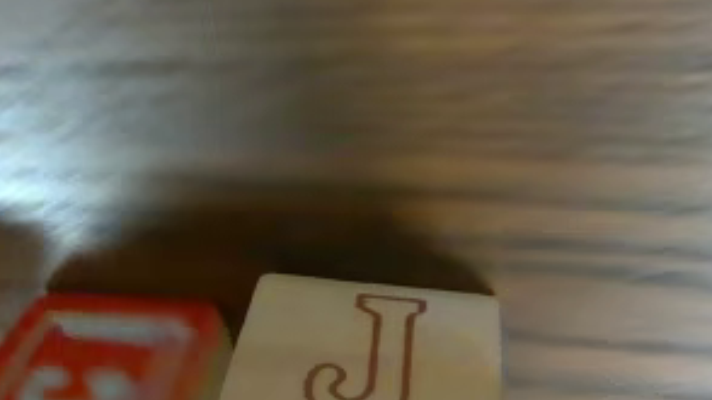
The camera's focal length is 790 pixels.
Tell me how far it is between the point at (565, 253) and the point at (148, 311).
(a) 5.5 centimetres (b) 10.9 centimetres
(a)
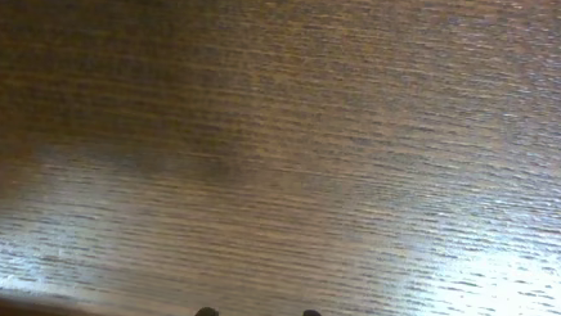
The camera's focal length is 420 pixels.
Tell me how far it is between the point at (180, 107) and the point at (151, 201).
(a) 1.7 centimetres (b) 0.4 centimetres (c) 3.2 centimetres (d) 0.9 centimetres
(c)
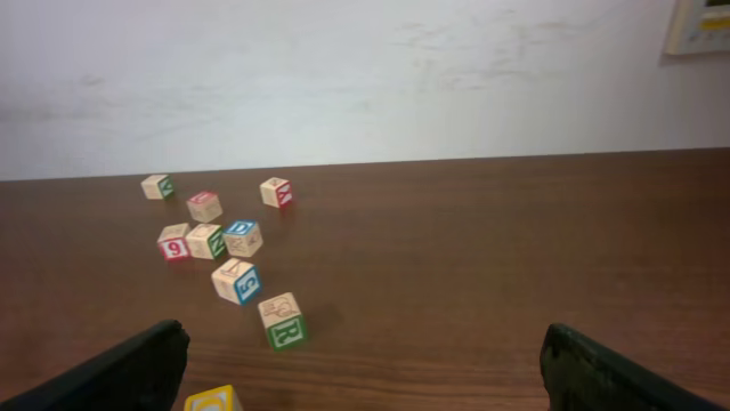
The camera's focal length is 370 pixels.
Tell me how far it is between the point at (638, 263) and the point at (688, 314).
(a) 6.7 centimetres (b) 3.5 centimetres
(a)
